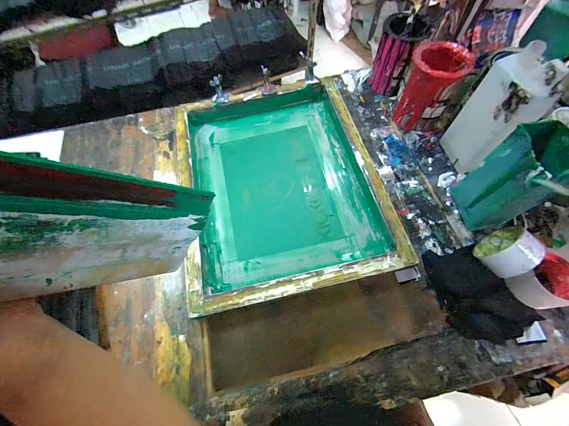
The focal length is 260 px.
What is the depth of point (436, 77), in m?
0.51
